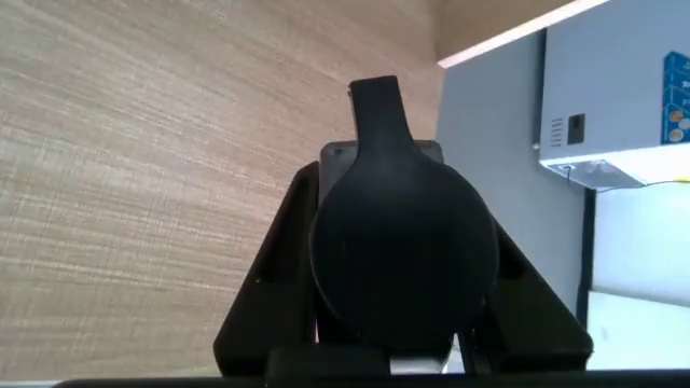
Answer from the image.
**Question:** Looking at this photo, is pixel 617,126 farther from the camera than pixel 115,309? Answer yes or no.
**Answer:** Yes

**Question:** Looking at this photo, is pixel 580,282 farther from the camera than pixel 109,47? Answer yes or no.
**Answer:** Yes

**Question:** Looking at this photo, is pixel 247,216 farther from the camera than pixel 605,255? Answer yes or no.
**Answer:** No

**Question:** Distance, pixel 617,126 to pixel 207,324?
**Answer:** 191.9 centimetres

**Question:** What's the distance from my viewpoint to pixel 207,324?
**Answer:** 24.8 centimetres

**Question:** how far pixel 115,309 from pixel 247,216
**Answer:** 10.2 centimetres

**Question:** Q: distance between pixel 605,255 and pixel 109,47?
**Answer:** 250.5 centimetres

